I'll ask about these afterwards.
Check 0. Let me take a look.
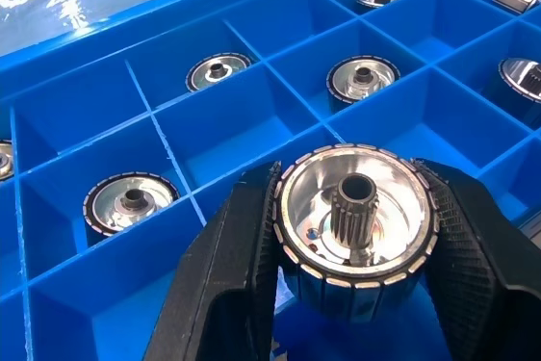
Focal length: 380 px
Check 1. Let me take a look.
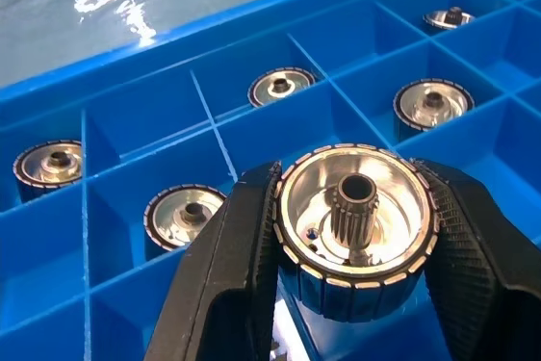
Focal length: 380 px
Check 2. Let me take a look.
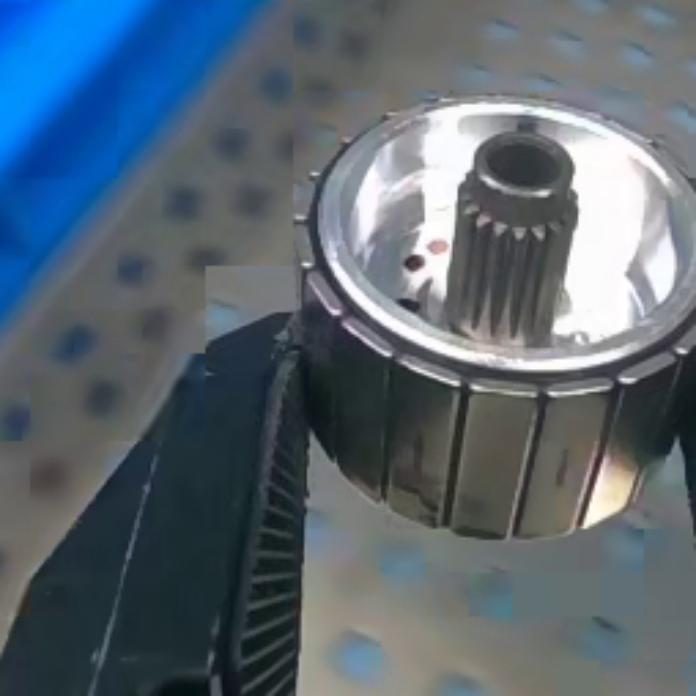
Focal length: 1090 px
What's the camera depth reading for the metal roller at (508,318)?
Around 8.6cm.

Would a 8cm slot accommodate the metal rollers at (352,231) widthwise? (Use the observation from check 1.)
Yes.

